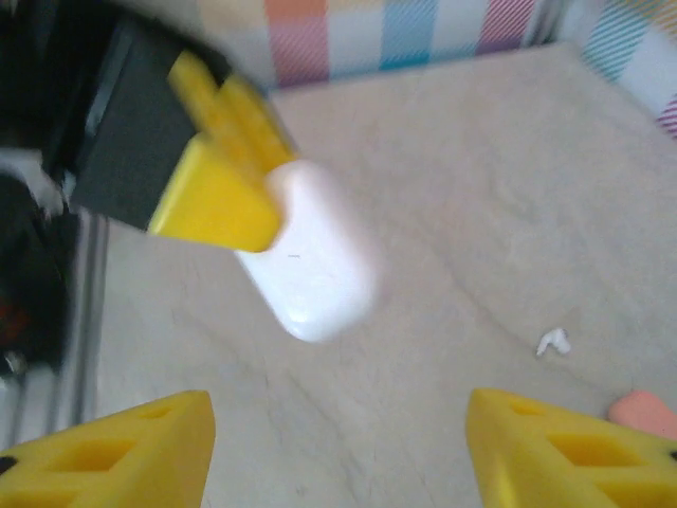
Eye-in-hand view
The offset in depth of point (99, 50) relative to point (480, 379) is -22.9 cm.
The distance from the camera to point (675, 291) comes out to 40.0 cm.
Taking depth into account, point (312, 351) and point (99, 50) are 29.8 cm apart.
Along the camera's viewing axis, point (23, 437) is 34.5 cm out.
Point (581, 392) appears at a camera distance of 34.9 cm.
